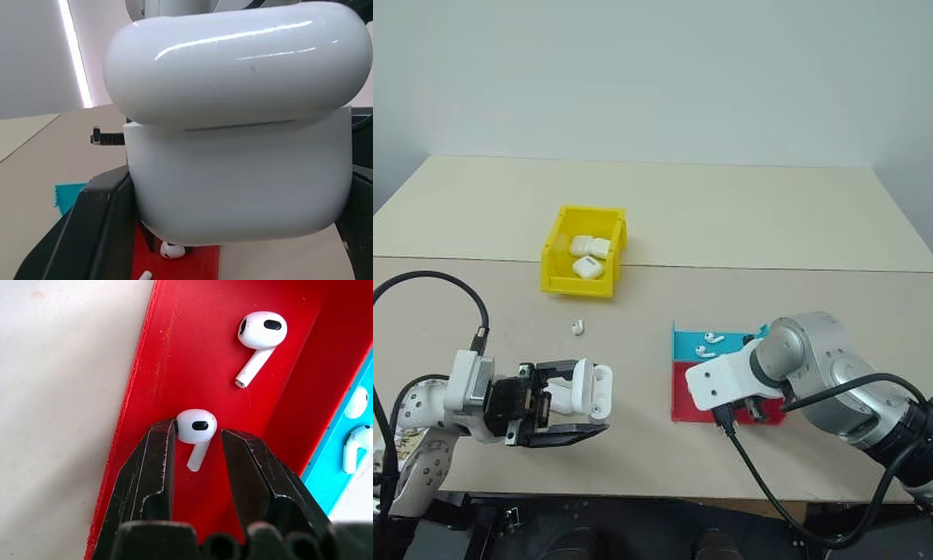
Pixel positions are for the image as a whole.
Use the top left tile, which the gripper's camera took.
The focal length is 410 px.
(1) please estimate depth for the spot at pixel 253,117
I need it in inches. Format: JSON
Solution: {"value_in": 3.0}
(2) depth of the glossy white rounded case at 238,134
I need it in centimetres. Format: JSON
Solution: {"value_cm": 8.2}
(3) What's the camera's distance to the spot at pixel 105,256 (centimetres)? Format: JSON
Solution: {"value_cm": 6.6}
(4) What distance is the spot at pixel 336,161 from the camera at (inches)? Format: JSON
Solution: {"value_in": 3.2}
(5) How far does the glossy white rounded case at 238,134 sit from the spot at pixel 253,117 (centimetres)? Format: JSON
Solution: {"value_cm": 0.7}
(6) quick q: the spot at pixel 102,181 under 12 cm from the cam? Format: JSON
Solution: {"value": true}
